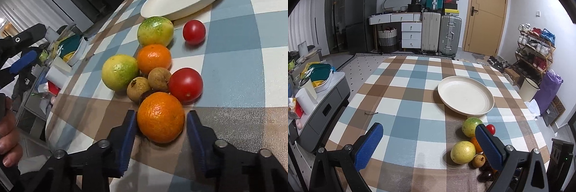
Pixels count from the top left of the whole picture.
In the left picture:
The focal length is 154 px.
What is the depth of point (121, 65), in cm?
20.0
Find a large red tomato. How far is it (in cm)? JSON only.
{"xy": [186, 85], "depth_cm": 14.5}
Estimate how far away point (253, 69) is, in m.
0.14
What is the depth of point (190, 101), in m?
0.15
